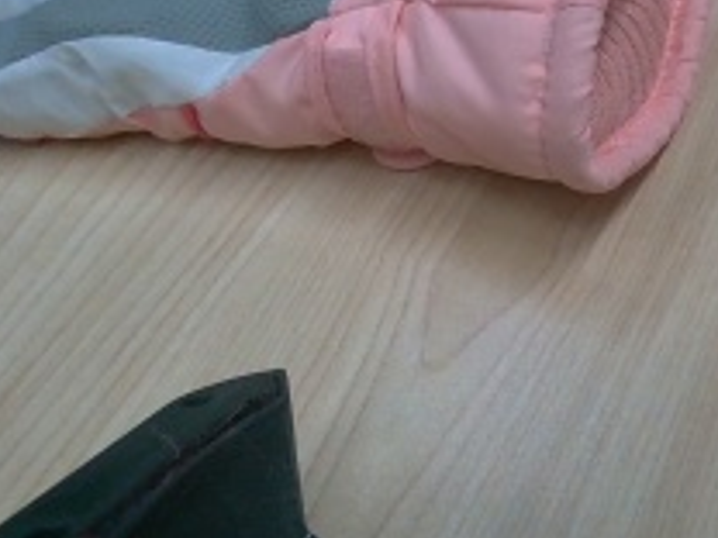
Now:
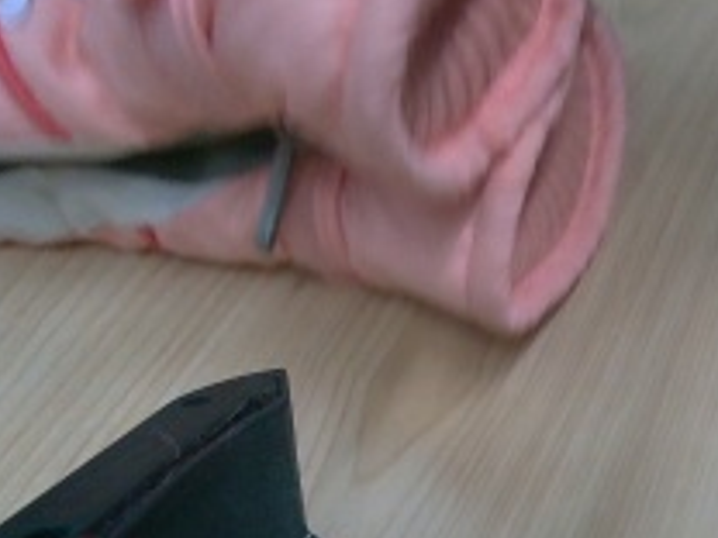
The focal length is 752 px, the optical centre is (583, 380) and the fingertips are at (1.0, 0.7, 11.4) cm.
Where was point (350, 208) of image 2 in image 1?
[410, 65]
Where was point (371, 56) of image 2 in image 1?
out of view
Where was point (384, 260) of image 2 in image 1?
[449, 123]
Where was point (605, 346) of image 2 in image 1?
[695, 223]
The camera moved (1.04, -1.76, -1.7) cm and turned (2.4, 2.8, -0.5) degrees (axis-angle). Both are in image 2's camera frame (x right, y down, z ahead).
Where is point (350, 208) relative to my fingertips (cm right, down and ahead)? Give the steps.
Same point in image 1: (410, 65)
Lens distortion: small
Corrected for the turn = (410, 65) rotated by (-2.4, -2.8, 0.5) degrees = (377, 96)
Parallax in y = 96 - 208 = -112 px
Pixels from centre = 96 - 380 = -284 px
Depth = (focal length × move down - pixels from centre × move ahead) / parallax = (752 × (-1.76) - (-284) × (-1.7)) / (-112) = (-1323.52 - 482.8) / (-112) = -1806.32 / (-112) = 16.1 cm
Right of the camera = (x - centre x) × depth / focal length = (350 - 583) × 16.1 / 752 = -5.0 cm
Down from the camera = (y - centre y) × depth / focal length = (208 - 380) × 16.1 / 752 = -3.7 cm
From the fingertips = (right, down, depth) - fingertips = (-5.0, -3.7, 16.1) - (1.0, 0.7, 11.4) = (-6.0, -4.4, 4.7) cm
Between the fingers? no
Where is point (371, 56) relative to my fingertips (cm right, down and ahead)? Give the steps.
Same point in image 1: out of view, so can't triangulate
Estimated depth ≈ 12.9 cm
Right of the camera = (x - centre x) × depth / focal length = (371 - 583) × 12.9 / 752 = -3.6 cm
Down from the camera = (y - centre y) × depth / focal length = (56 - 380) × 12.9 / 752 = -5.6 cm
From the fingertips = (right, down, depth) - fingertips = (-3.6, -5.6, 12.9) - (1.0, 0.7, 11.4) = (-4.6, -6.3, 1.5) cm
Between the fingers? no
